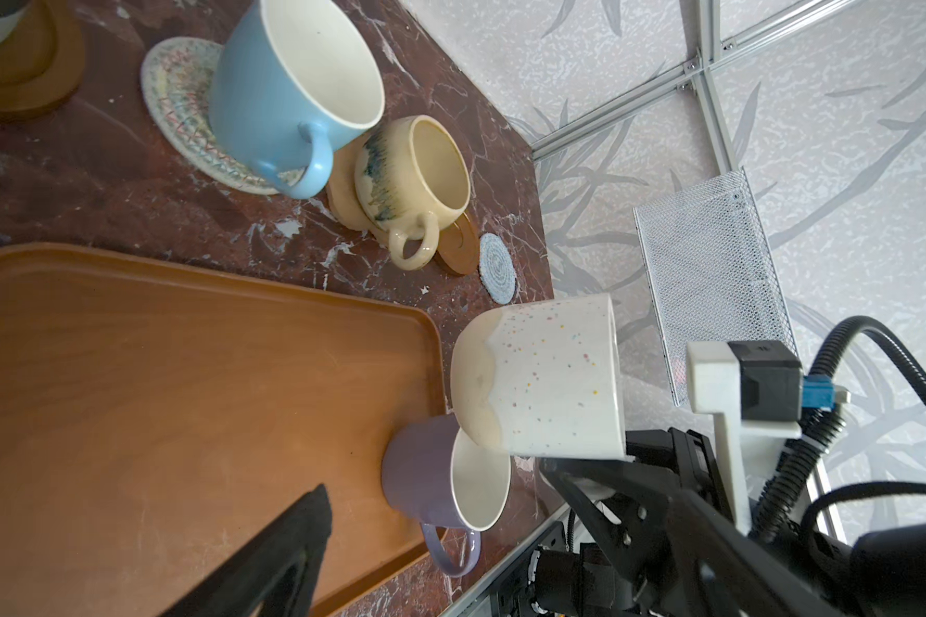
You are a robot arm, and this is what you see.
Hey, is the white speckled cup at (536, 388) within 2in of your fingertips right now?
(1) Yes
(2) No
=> 2
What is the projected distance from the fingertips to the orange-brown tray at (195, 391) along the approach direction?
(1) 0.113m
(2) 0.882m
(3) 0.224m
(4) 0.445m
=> 1
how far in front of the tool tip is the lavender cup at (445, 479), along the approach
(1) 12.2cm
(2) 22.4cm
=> 1
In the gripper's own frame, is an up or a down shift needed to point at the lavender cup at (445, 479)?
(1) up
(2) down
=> 2
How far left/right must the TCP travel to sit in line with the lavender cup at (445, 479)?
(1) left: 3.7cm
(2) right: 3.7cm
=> 1
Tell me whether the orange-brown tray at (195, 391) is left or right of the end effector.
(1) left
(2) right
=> 1
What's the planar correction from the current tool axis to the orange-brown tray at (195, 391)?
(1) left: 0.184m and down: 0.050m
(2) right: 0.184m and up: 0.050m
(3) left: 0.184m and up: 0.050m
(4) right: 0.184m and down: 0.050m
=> 1
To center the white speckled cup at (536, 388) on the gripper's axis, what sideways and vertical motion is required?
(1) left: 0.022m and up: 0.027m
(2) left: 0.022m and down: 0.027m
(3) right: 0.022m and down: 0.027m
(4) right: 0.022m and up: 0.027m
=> 3
